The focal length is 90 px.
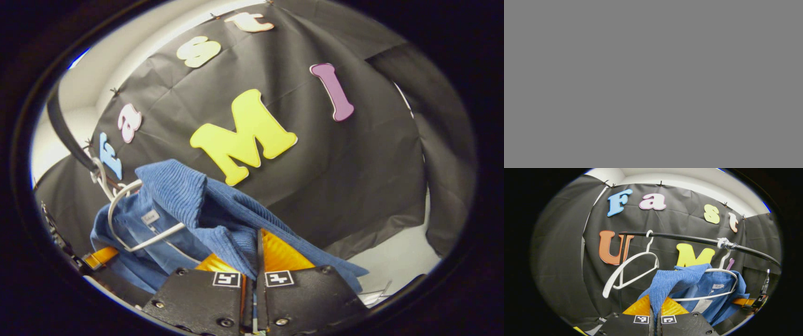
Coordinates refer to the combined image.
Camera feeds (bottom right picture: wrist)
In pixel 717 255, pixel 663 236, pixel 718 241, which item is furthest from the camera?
pixel 717 255

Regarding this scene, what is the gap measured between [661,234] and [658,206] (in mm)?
457

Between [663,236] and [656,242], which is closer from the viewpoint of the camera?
[663,236]

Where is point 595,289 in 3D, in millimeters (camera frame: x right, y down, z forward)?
(-566, 401, 596)

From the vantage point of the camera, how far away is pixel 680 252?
556mm

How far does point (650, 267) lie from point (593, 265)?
488 millimetres

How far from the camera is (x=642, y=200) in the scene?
55.9cm

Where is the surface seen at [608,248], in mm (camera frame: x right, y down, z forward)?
(-338, -31, 573)

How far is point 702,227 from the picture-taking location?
55.3 centimetres

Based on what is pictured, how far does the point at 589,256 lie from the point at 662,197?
81.2 cm

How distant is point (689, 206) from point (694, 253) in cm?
45.0

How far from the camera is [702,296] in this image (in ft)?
0.56

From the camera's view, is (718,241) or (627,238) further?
(627,238)

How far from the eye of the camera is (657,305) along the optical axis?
8.4cm

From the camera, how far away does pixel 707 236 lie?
0.56m

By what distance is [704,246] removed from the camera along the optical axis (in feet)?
1.85

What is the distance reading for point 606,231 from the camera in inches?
22.43
